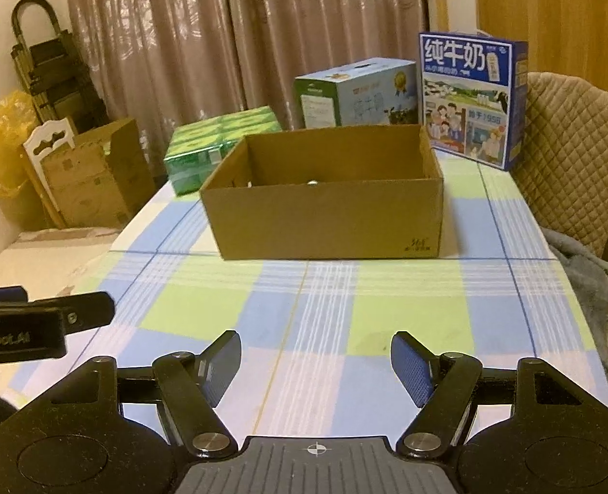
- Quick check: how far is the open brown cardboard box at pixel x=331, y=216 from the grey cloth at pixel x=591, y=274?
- Straight line: 70.2 centimeters.
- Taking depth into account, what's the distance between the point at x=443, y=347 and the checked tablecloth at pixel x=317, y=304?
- Around 17.2 centimeters.
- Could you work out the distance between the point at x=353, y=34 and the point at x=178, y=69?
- Around 91.4 centimeters.
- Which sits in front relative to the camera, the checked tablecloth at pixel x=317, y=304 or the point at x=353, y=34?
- It's the checked tablecloth at pixel x=317, y=304.
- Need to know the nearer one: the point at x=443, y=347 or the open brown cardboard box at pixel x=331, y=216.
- The point at x=443, y=347 is nearer.
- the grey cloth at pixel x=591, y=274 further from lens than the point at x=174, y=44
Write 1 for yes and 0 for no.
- 0
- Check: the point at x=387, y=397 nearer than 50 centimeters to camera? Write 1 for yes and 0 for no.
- 1
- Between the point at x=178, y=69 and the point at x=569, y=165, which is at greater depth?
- I think the point at x=178, y=69.
